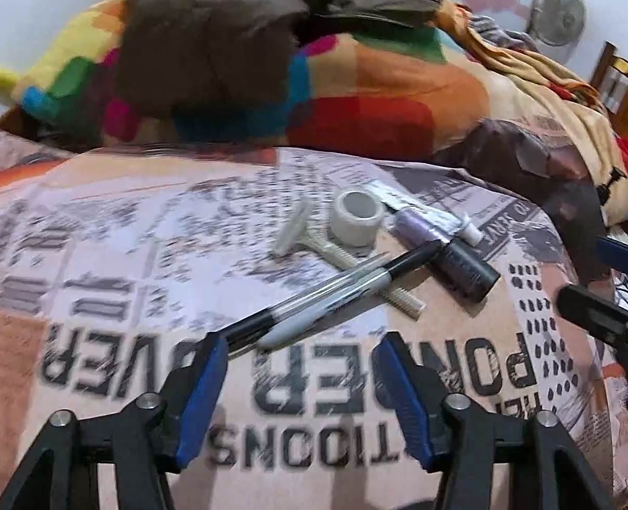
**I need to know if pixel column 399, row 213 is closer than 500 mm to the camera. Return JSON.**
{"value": true}

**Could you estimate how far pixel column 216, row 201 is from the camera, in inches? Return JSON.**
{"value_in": 9.1}

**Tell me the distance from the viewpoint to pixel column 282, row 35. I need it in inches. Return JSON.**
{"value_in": 8.7}

